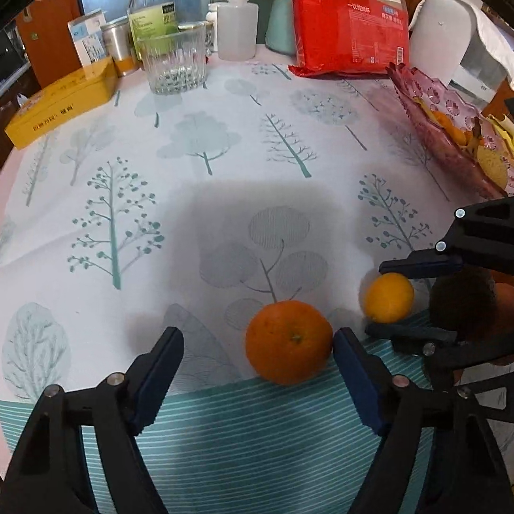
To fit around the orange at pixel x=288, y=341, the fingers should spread 44 mm.
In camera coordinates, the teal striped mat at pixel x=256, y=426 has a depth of 121 mm.
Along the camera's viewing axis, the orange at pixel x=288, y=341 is 107 mm out.
